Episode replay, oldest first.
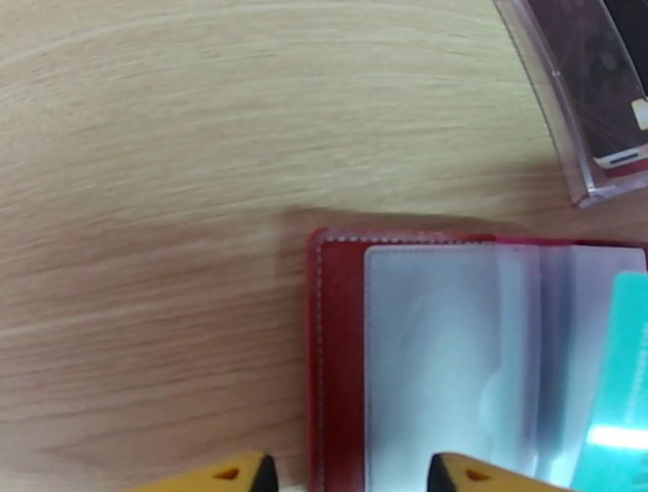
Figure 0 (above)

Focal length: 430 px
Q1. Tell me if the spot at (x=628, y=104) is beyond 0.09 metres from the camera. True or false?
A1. true

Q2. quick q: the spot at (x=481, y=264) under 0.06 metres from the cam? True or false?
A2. false

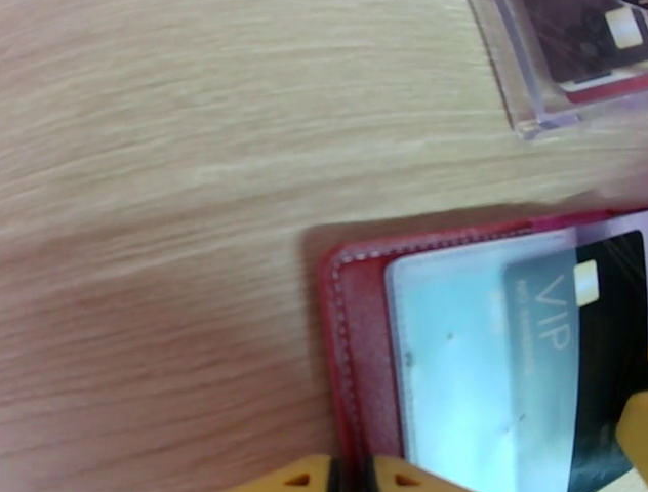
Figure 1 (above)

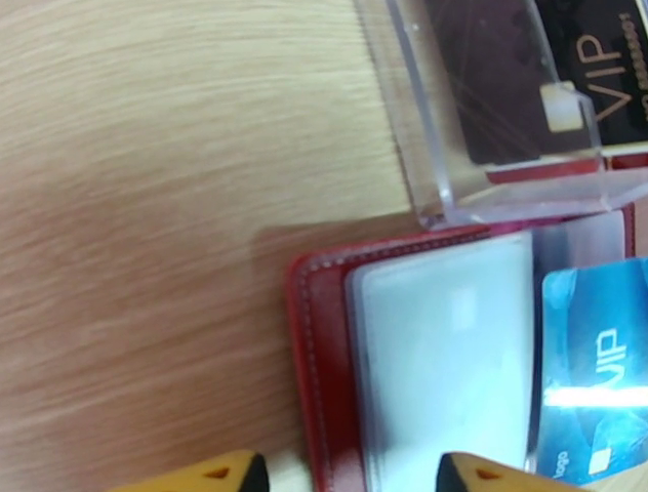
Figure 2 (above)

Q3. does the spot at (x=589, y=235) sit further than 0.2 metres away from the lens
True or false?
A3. false

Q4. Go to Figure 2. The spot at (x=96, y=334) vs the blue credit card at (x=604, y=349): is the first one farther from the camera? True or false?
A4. false

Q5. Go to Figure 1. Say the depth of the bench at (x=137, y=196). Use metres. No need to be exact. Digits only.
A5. 0.08

